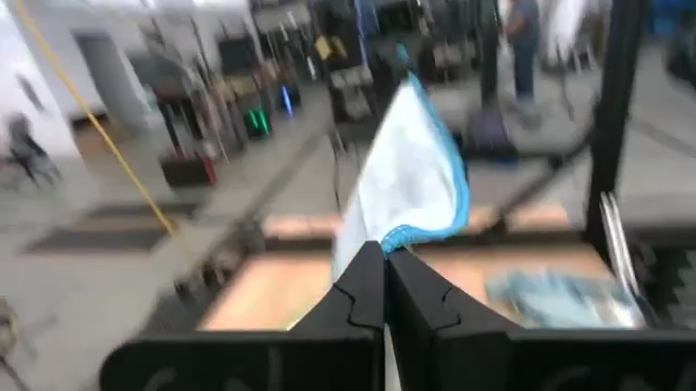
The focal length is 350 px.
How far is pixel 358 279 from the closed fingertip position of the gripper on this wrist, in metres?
0.03

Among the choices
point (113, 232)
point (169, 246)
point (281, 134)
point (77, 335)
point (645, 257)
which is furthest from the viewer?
point (281, 134)

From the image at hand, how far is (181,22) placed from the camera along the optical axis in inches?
154.90

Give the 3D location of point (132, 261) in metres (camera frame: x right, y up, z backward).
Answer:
(-1.617, -0.465, -2.581)

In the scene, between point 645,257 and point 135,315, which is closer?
point 645,257

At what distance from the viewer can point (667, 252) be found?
62.8cm

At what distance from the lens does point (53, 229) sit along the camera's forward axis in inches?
129.18

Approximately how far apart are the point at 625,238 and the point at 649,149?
9.863 feet

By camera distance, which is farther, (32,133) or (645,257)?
(32,133)

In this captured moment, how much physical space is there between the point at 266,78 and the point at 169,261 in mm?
2865

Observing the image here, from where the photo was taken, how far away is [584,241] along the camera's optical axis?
2.202 feet

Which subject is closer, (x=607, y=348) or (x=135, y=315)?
(x=607, y=348)

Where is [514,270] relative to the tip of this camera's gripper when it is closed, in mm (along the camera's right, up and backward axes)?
(298, -118, -549)

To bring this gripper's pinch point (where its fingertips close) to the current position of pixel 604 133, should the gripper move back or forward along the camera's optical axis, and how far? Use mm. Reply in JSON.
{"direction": "forward", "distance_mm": 467}

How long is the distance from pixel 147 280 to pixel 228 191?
4.482 feet

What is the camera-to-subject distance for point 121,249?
2781 mm

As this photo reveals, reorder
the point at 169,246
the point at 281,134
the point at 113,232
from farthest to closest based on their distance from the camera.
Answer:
1. the point at 281,134
2. the point at 113,232
3. the point at 169,246

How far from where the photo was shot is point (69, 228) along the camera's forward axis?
3260mm

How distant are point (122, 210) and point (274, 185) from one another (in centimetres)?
154.4

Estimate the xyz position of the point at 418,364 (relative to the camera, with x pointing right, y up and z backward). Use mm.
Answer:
(13, -33, -70)

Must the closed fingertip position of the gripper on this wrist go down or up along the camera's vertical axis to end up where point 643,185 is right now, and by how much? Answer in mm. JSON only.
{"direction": "up", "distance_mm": 110}

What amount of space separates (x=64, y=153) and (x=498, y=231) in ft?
18.07

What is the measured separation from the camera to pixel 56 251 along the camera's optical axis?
2890 millimetres

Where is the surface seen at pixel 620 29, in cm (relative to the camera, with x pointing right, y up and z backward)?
(39.8, 24.9, -51.4)

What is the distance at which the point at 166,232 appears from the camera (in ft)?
9.59

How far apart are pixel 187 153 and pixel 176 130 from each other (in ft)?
1.75

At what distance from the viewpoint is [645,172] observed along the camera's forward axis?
256.6 centimetres
